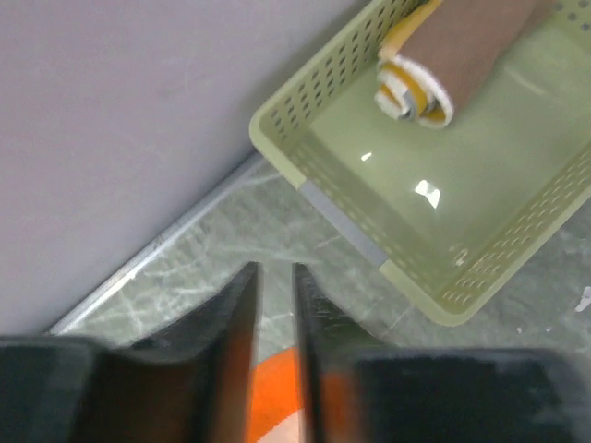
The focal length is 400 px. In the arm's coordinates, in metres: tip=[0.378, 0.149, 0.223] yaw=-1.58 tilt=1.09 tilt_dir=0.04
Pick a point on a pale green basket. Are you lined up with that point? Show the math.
Pale green basket: pixel (447, 200)
Where the gripper would land if lowered vertically: (310, 290)
Offset right in the picture ≈ 0.123 m
Offset up in the picture ≈ 0.080 m
Picture right, in the arm's axes = (cos(yaw), sin(yaw)) = (cos(-1.58), sin(-1.58)) = (-0.009, -1.000)
Picture up, in the arm's axes = (-sin(yaw), cos(yaw)) = (1.000, -0.009)
Move = offset right × picture right + offset up × picture up = 0.123 × (-0.009, -1.000) + 0.080 × (1.000, -0.009) = (0.079, -0.124) m
Target = tip + move = (0.378, 0.149) + (0.079, -0.124) = (0.457, 0.025) m
Length of the move = √(0.079² + (-0.124)²) = 0.147 m
Lined up (within 0.02 m)? 0.147 ≥ 0.02, so no
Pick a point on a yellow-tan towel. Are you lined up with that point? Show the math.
Yellow-tan towel: pixel (441, 48)
Where the gripper would land if lowered vertically: (310, 290)
Offset right in the picture ≈ 0.103 m
Offset up in the picture ≈ 0.176 m
Picture right, in the arm's axes = (cos(yaw), sin(yaw)) = (cos(-1.58), sin(-1.58)) = (-0.009, -1.000)
Picture up, in the arm's axes = (-sin(yaw), cos(yaw)) = (1.000, -0.009)
Move = offset right × picture right + offset up × picture up = 0.103 × (-0.009, -1.000) + 0.176 × (1.000, -0.009) = (0.175, -0.105) m
Target = tip + move = (0.378, 0.149) + (0.175, -0.105) = (0.553, 0.044) m
Length of the move = √(0.175² + (-0.105)²) = 0.204 m
Lined up (within 0.02 m)? 0.204 ≥ 0.02, so no
